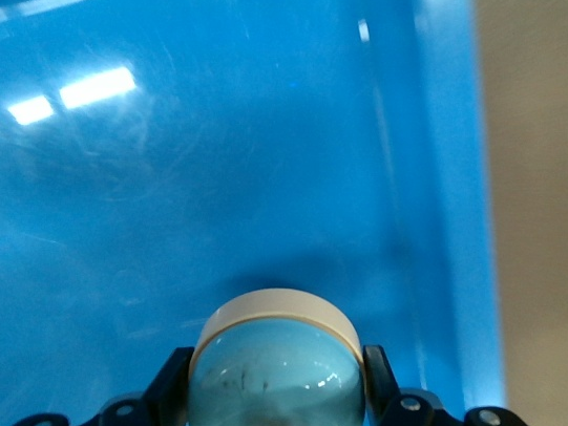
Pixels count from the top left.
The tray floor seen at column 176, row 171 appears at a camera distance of 6.1 in.
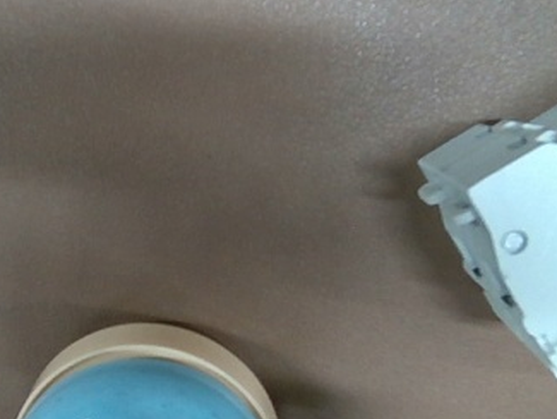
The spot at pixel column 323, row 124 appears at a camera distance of 5.7 in.
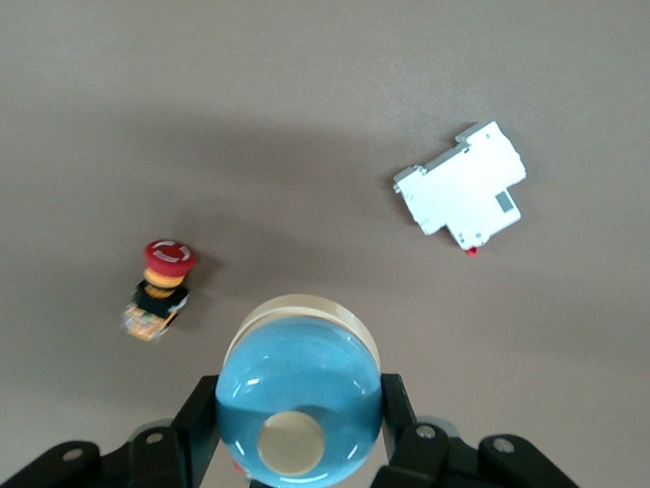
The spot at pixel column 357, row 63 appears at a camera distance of 11.3 in.
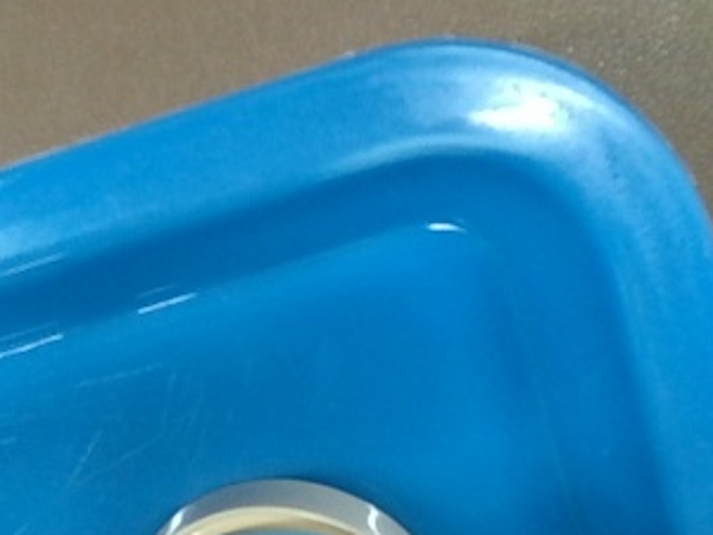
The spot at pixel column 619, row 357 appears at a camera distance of 4.9 in.
